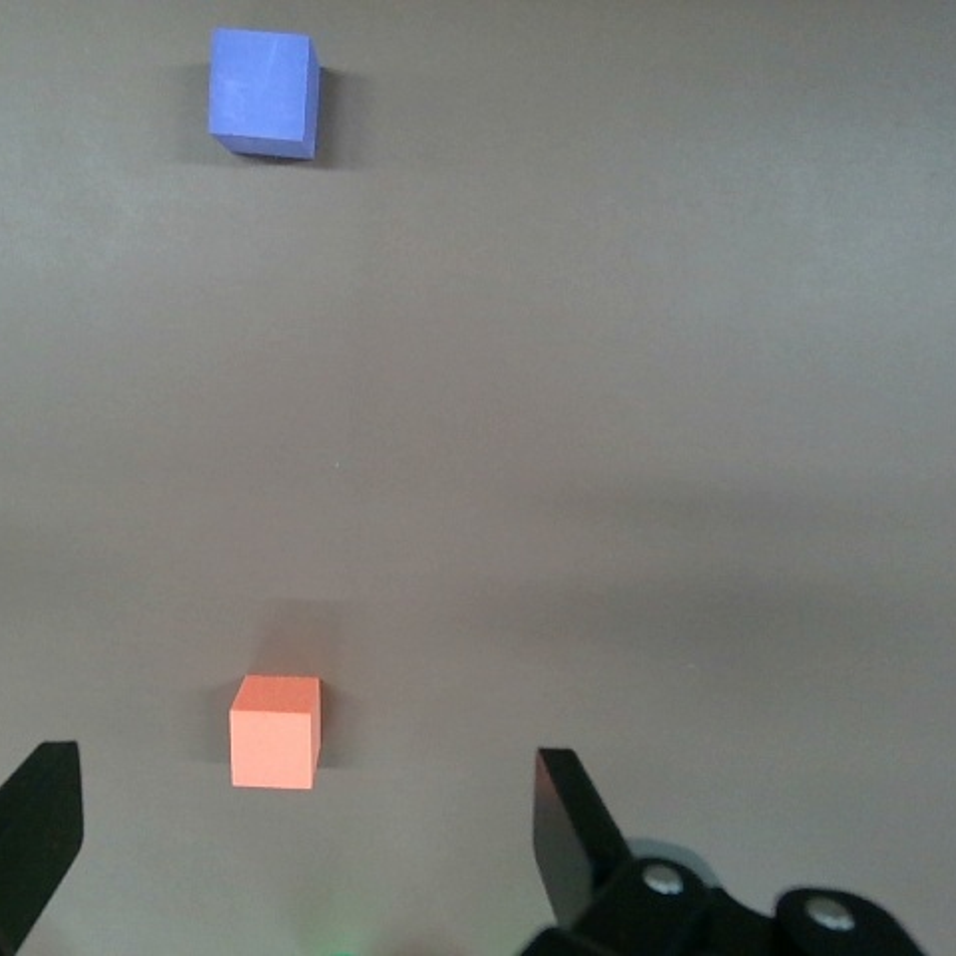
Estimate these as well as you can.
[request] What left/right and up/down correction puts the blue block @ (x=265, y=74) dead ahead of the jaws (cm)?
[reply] left 4.7 and up 27.0
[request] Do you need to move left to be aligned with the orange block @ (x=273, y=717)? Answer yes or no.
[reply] Yes
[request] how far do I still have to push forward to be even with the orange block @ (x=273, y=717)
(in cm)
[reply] 39.4
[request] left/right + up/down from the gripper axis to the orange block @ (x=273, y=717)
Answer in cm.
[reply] left 5.4 and down 16.3
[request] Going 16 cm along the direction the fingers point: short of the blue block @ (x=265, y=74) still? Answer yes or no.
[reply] Yes
